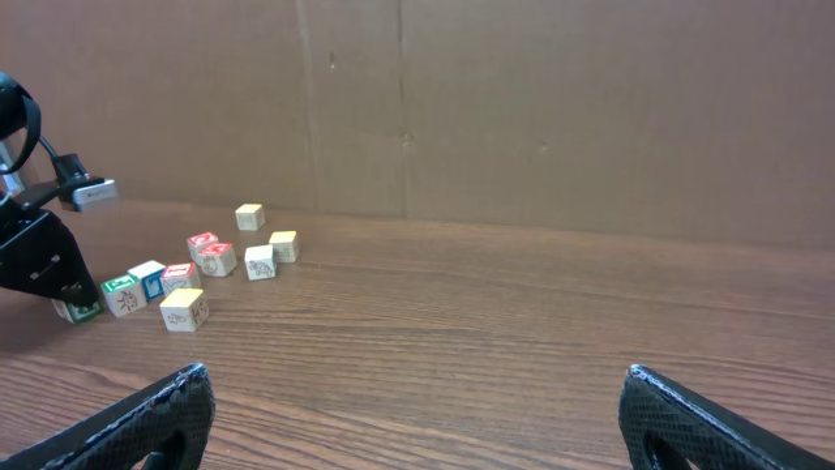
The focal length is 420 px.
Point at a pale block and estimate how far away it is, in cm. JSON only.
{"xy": [184, 307], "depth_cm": 40.0}
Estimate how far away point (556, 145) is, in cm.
55.8
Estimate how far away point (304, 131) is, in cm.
63.9
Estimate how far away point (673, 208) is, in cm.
55.5
